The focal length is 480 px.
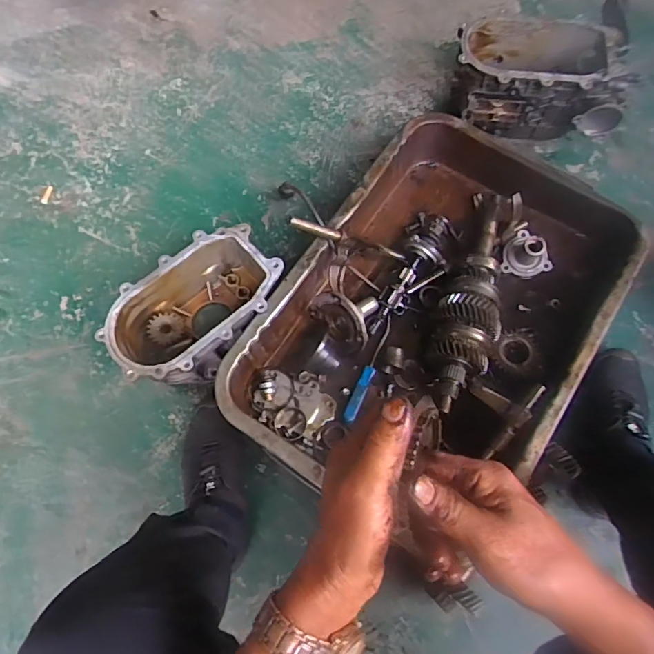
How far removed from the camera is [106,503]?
740 mm

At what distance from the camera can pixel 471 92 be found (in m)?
0.822

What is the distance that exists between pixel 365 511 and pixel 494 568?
83mm

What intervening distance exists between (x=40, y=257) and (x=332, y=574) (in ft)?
2.721

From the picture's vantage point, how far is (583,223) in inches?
31.86

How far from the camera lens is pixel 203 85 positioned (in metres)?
1.006

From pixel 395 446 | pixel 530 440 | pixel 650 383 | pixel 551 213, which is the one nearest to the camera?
pixel 395 446

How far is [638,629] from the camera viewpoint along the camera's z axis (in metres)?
0.271

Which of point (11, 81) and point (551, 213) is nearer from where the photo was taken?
point (551, 213)

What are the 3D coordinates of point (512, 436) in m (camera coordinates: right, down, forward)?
(0.251, 0.147, 0.649)

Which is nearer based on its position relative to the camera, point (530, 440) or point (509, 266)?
point (530, 440)

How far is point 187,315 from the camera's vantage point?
81.0 centimetres

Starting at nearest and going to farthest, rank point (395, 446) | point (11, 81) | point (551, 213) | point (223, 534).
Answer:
point (395, 446) → point (223, 534) → point (551, 213) → point (11, 81)

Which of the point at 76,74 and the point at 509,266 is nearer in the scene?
the point at 509,266

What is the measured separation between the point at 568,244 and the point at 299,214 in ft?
1.608

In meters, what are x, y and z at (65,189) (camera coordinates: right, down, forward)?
(-0.491, -0.258, 0.903)

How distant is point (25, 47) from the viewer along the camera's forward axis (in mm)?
1028

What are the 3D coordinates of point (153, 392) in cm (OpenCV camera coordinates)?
(-28.3, 10.7, 78.4)

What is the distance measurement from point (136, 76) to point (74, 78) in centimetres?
12.5

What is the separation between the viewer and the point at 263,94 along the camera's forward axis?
992 mm

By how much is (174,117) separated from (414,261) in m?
0.574

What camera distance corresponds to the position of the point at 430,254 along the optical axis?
2.588 feet

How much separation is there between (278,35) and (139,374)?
826 millimetres
